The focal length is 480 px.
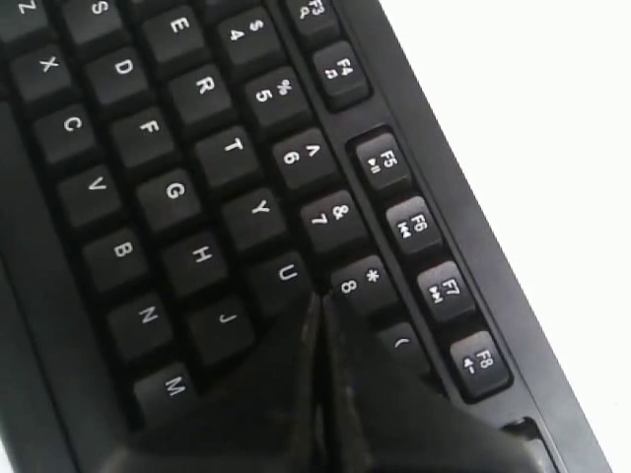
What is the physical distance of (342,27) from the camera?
13.8 centimetres

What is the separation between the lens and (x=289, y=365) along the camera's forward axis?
0.080m

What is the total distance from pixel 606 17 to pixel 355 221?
0.110 metres

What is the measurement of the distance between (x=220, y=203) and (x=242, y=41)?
46mm

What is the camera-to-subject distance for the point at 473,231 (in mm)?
131

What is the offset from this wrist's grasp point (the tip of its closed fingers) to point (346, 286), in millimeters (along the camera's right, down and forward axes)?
(7, -15, 7)

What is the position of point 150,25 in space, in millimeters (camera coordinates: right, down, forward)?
(-46, -53, 137)

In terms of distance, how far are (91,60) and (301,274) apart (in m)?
0.084

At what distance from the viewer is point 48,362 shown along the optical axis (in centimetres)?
12.8

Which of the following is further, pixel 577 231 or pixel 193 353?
pixel 577 231

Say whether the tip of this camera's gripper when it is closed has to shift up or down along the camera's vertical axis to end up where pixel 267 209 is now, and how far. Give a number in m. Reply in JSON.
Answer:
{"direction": "up", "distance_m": 0.035}

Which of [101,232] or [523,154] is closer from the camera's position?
[101,232]

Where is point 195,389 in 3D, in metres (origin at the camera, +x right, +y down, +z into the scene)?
(-0.031, 0.045, 0.125)

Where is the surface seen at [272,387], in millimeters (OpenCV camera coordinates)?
(-6, 25, 72)

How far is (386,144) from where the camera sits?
0.131 metres

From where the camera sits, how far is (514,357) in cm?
12.6

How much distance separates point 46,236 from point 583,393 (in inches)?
6.24

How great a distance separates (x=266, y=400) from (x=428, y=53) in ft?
0.413

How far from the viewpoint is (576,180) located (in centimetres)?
15.2

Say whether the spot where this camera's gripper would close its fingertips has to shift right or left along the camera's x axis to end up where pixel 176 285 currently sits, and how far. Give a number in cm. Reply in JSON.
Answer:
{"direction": "left", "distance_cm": 3.8}

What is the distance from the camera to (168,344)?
0.127 metres

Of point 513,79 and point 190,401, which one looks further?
point 513,79

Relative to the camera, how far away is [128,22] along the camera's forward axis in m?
0.138

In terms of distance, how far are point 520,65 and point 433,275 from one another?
7.9 centimetres

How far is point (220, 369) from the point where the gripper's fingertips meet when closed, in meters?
0.027
